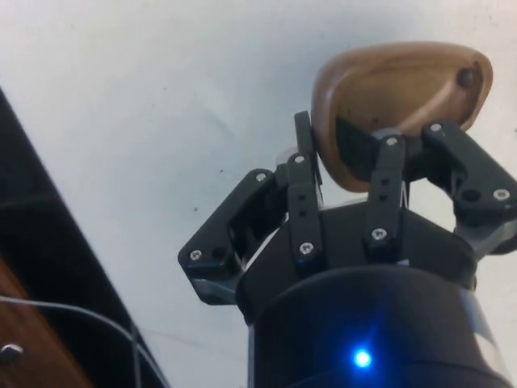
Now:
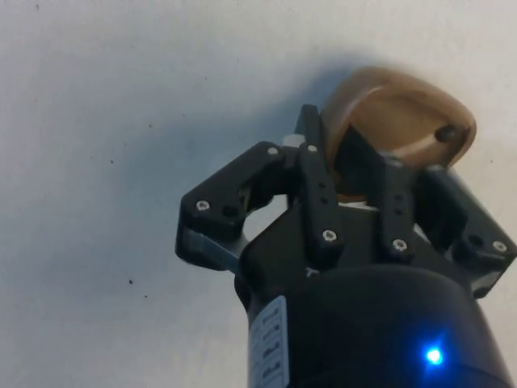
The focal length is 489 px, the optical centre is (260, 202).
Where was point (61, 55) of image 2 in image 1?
[94, 53]
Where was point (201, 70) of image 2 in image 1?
[178, 39]
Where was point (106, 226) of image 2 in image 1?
[164, 169]
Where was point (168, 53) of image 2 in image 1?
[154, 33]
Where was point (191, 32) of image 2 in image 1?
[162, 14]
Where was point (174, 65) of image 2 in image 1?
[161, 40]
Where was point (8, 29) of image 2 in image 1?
[60, 45]
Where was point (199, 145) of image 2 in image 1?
[198, 94]
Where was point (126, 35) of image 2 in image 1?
[125, 28]
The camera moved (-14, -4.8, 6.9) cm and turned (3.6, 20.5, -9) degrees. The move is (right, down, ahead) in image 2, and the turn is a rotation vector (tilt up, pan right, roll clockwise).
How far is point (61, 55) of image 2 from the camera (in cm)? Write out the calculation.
Same point in image 1: (94, 53)
Lens distortion: small
With the camera's turn undone = (94, 53) rotated by (-3.6, -20.5, 9) degrees = (-101, 15)
Disparity in x = -101 − 61 = -162 px
Pixels from centre = -101 − 260 = -361 px
Depth = (focal length × move right − pixels from centre × move ahead) ÷ disparity = (489 × (-14) − (-361) × 6.9) ÷ (-162) = (-6846 − (-2490.9)) ÷ (-162) = -4355.1 ÷ (-162) = 26.9 cm
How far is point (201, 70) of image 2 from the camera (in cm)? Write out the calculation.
Same point in image 1: (178, 39)
Lens distortion: small
With the camera's turn undone = (178, 39) rotated by (-3.6, -20.5, 9) degrees = (11, 28)
Disparity in x = 11 − 201 = -190 px
Pixels from centre = 11 − 260 = -249 px
Depth = (focal length × move right − pixels from centre × move ahead) ÷ disparity = (489 × (-14) − (-249) × 6.9) ÷ (-190) = (-6846 − (-1718.1)) ÷ (-190) = -5127.9 ÷ (-190) = 27.0 cm
